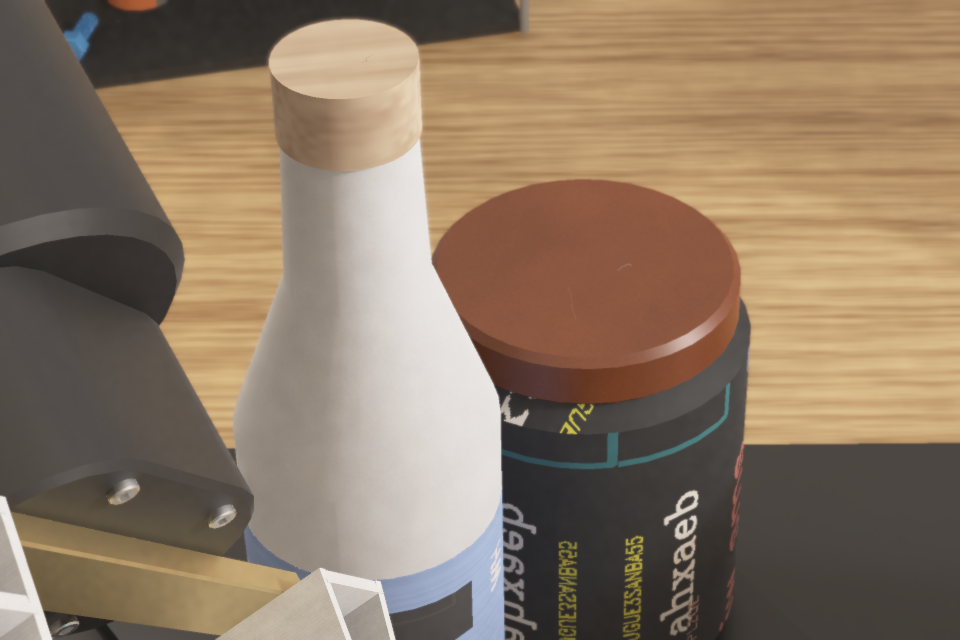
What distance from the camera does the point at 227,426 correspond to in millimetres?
1801

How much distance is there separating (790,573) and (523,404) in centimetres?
13.6

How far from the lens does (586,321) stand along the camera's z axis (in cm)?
57.5

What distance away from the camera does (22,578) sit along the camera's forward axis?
30.1cm

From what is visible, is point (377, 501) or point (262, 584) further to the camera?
point (377, 501)

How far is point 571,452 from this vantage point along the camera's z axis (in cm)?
57.6

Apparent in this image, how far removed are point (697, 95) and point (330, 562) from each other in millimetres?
1686

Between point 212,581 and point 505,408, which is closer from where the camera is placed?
point 212,581

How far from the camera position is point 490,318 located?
577 millimetres

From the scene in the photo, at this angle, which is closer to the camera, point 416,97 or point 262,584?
point 262,584

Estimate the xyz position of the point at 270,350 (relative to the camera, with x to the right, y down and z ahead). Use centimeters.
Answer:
(-4.5, 0.7, 49.9)

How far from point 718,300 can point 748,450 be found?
0.14 metres

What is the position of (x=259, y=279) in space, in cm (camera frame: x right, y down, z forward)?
(-18.5, -3.4, 194.9)

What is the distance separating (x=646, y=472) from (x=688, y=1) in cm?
175.4

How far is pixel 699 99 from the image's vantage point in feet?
7.07

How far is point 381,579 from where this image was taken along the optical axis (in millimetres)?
512

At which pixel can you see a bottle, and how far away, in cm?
(368, 355), 48.7 cm

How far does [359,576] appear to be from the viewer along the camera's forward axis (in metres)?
0.51
